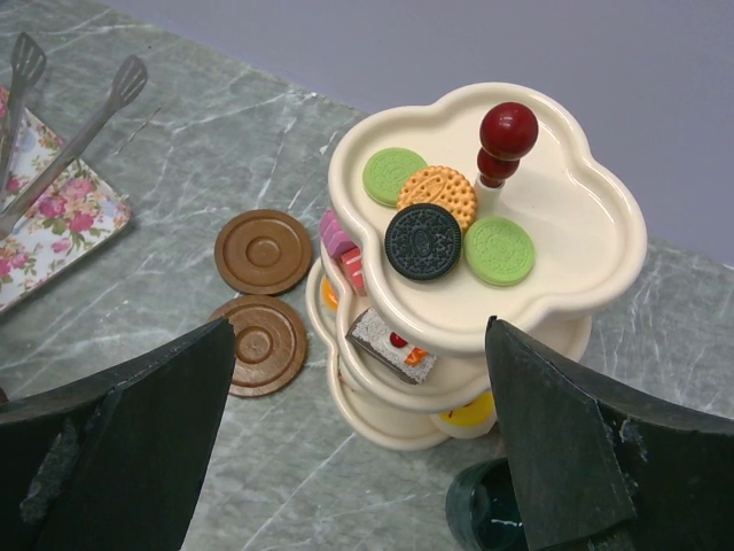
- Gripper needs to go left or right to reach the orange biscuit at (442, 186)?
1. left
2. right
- 2. right
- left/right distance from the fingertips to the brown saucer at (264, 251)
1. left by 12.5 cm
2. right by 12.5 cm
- 1. left by 12.5 cm
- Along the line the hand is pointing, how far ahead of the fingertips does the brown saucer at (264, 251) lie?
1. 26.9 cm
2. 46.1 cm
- 1. 26.9 cm
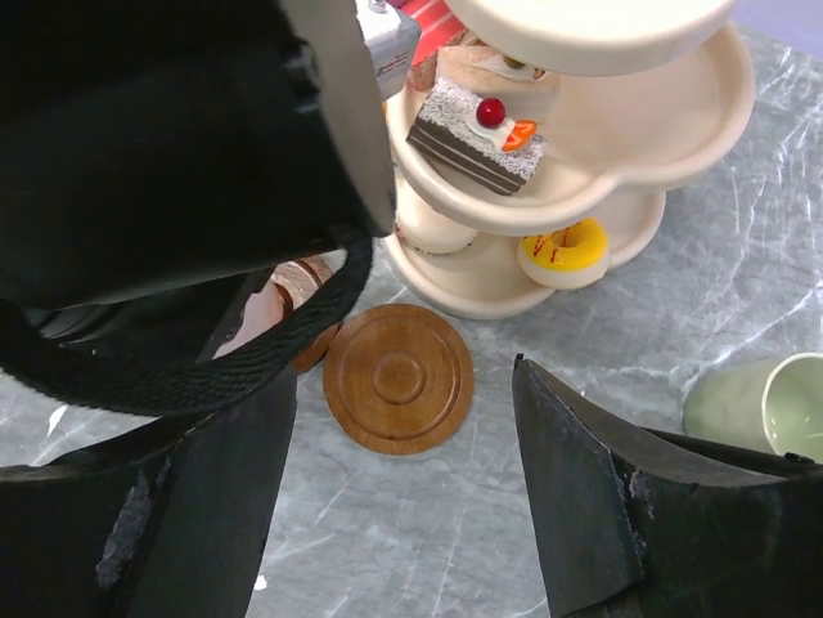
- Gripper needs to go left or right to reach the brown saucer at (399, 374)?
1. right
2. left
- 2. left
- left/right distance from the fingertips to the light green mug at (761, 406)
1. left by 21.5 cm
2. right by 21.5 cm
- 2. right by 21.5 cm
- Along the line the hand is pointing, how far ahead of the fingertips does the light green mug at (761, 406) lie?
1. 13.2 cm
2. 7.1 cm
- 2. 7.1 cm
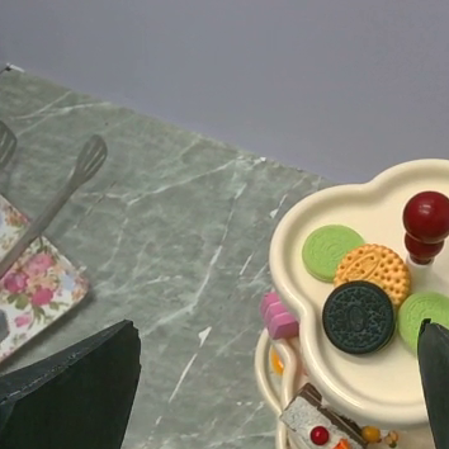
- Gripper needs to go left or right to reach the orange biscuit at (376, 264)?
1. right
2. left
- 1. right
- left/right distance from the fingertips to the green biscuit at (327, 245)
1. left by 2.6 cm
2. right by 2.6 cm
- 2. right by 2.6 cm
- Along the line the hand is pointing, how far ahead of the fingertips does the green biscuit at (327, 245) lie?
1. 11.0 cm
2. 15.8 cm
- 2. 15.8 cm
